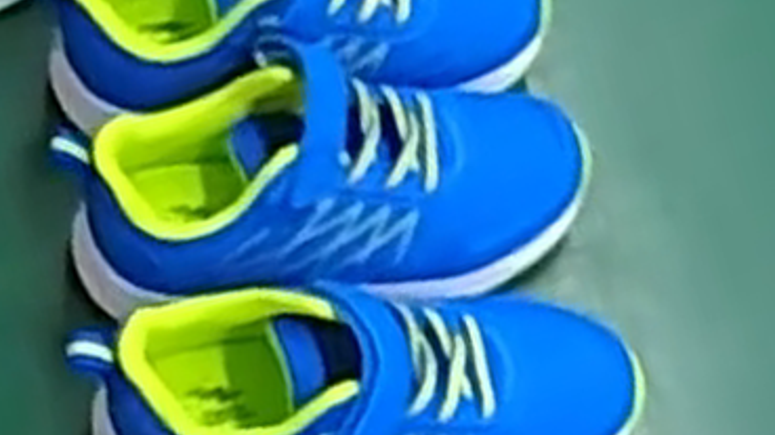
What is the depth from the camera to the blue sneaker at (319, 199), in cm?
65.1
